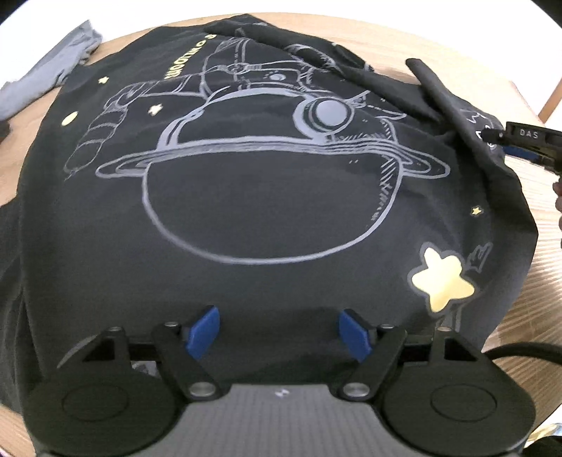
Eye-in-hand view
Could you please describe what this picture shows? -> A dark garment printed with pale line art and yellow stars lies spread on a light wooden surface, with black gripper parts visible at the edges of the view.
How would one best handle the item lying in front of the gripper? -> Pinch the fabric gently at an edge and lift it slowly to avoid bunching or snagging it.
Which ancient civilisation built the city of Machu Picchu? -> The Inca civilisation
Estimate the camera's range to the wooden table @ (x=445, y=62). In meters, please. -> 0.374
Quick check: how far is the wooden table @ (x=445, y=62) from the surface at (x=328, y=341), in meters? -> 0.608
So which is further, the surface at (x=268, y=177) or the pale yellow star @ (x=441, y=281)? -> surface at (x=268, y=177)
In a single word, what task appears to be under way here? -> Folding
